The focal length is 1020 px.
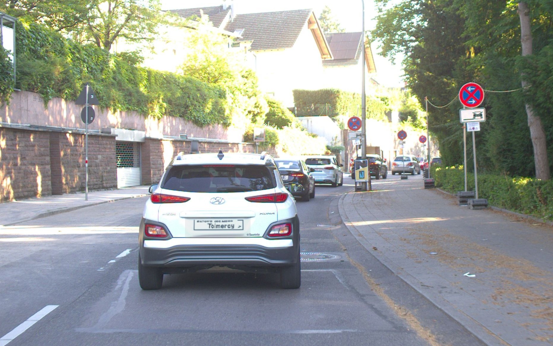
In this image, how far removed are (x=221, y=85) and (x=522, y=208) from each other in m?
44.0

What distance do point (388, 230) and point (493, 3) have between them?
1658 cm

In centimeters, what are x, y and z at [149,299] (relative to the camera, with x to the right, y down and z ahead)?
(-136, 134, 1084)

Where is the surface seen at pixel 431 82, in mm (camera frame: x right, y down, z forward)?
(6270, -3640, 41012)

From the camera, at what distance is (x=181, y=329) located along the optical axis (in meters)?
8.86

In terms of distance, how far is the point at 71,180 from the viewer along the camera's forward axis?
36738 millimetres

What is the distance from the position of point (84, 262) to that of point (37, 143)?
63.7ft

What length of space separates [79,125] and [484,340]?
33.4 meters

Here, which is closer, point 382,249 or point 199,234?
point 199,234

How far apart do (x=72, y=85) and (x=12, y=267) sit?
25.8 metres

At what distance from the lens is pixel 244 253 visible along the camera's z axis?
1048cm

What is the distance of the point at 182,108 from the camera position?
5576 centimetres

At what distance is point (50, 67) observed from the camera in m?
36.1

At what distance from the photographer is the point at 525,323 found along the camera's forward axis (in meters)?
8.62

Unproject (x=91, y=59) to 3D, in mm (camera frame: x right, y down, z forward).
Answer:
(-7741, -4715, 42387)

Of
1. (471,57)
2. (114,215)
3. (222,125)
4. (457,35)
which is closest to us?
(114,215)

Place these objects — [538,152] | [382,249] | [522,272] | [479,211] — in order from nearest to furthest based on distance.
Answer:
[522,272], [382,249], [479,211], [538,152]

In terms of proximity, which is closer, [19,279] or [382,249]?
[19,279]

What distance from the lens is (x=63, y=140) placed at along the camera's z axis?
36.7 metres

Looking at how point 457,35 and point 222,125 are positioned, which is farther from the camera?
point 222,125

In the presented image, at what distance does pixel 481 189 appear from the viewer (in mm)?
27986

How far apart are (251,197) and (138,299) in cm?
168

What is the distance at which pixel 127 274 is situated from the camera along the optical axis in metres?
13.1
